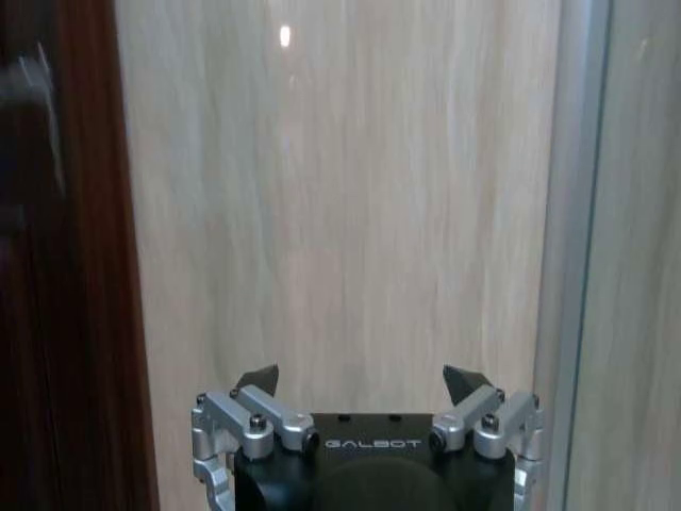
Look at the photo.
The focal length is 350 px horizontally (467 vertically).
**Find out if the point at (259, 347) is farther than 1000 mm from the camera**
no

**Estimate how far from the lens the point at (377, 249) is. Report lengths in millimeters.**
412

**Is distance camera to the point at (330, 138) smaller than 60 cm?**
yes

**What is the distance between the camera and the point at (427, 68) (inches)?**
15.2

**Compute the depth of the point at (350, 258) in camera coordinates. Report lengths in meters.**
0.412

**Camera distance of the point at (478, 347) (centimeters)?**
42.8

